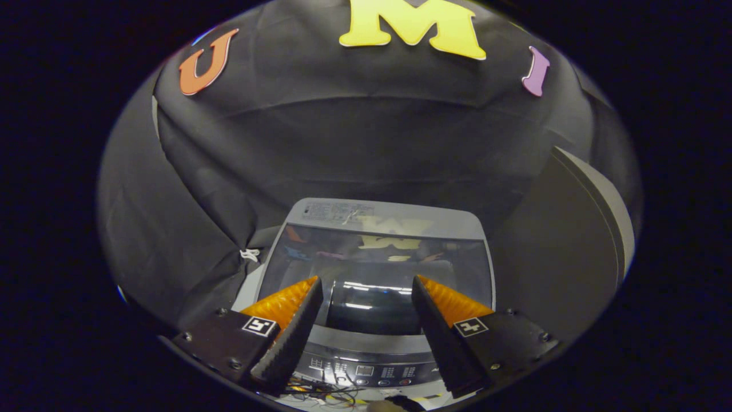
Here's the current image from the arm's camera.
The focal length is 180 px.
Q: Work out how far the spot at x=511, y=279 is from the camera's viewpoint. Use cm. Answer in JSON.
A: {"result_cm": 40.4}
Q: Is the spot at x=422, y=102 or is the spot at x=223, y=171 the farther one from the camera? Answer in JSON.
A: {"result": "spot at x=223, y=171"}
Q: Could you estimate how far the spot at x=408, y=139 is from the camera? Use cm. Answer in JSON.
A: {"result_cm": 33.6}
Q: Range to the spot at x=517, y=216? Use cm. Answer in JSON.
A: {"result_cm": 45.0}
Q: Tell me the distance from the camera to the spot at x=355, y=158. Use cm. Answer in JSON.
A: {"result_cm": 37.4}
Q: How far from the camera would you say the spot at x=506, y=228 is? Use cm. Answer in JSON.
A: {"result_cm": 48.1}
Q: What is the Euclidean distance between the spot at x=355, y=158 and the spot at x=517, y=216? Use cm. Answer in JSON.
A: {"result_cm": 53.0}
